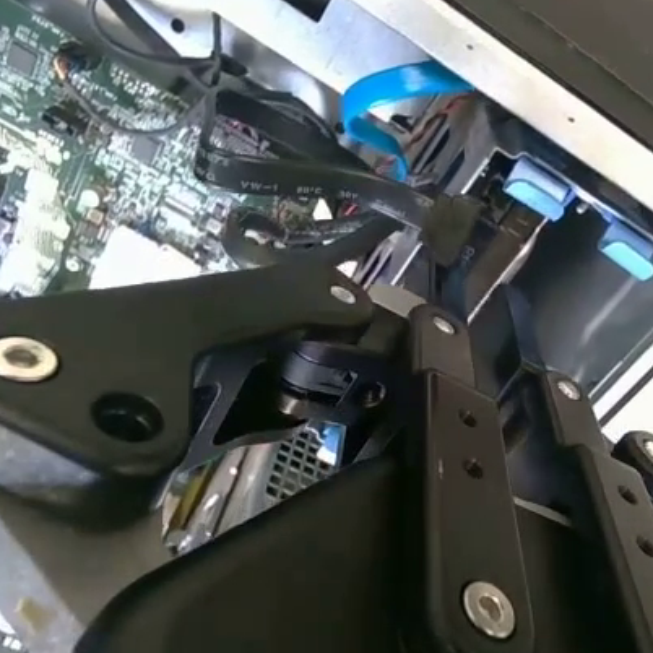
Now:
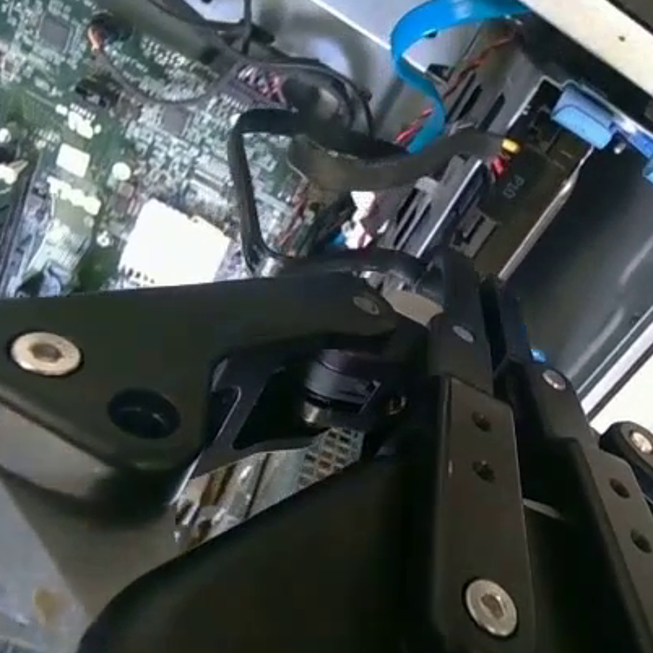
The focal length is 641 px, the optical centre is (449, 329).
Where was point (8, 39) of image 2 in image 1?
out of view
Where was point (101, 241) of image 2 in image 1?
[70, 265]
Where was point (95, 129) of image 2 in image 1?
[63, 155]
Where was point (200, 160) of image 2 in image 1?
[171, 188]
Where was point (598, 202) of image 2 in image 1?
[569, 248]
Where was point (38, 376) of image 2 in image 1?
on the gripper
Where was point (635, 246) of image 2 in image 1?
[599, 303]
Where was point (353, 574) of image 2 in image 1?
on the gripper
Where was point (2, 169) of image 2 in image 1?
out of view
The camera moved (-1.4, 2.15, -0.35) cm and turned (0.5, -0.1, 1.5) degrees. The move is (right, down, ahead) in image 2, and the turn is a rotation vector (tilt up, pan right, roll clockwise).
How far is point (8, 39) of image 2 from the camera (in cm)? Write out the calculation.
Match in image 1: out of view, so can't triangulate
Estimated depth ≈ 28.5 cm
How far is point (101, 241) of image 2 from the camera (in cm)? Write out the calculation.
Match in image 1: (70, 265)
Lens distortion: small
With the camera's turn undone = (70, 265) rotated by (-0.5, 0.1, -1.5) degrees = (70, 281)
Disparity in y = 281 - 241 = 40 px
Pixels from centre = 281 - 329 = -48 px
Depth = (focal length · move down - pixels from centre · move ahead) / disparity = (641 · 2.15 - (-48) · (-0.35)) / 40 = (1378.15 - 16.8) / 40 = 1361.35 / 40 = 34.0 cm
